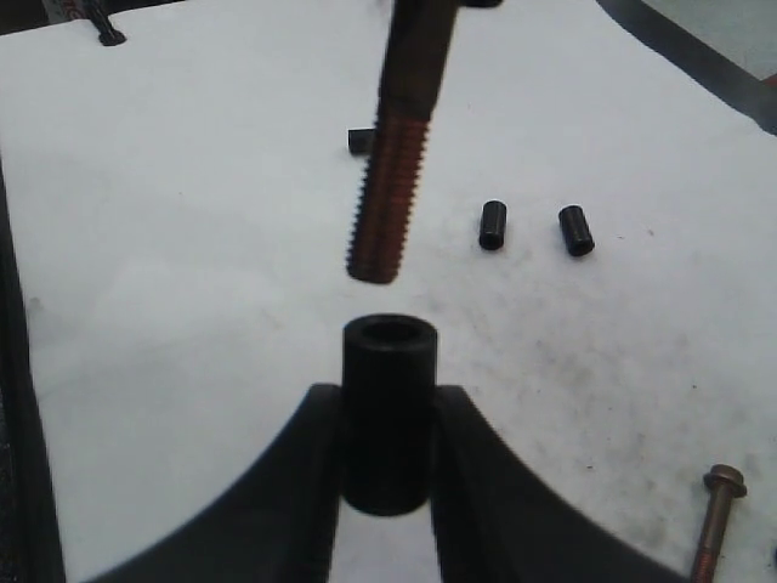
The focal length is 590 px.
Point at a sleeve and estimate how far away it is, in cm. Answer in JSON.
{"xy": [389, 407], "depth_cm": 10.7}
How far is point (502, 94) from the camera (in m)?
0.54
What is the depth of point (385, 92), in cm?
9.1
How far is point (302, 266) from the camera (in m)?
0.40
